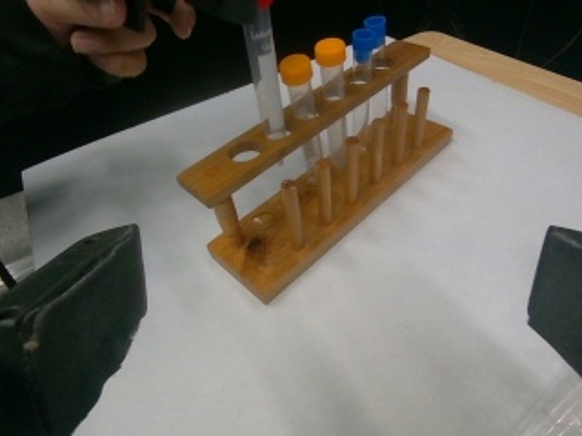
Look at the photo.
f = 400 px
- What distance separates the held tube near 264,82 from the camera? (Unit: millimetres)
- 244 mm.
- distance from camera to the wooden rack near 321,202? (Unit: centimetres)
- 28.4 cm.
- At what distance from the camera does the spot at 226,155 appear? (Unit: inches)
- 10.2 in.
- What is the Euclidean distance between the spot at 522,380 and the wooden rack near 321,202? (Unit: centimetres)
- 16.2 cm.
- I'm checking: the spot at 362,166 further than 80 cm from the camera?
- No.
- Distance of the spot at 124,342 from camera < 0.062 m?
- No.
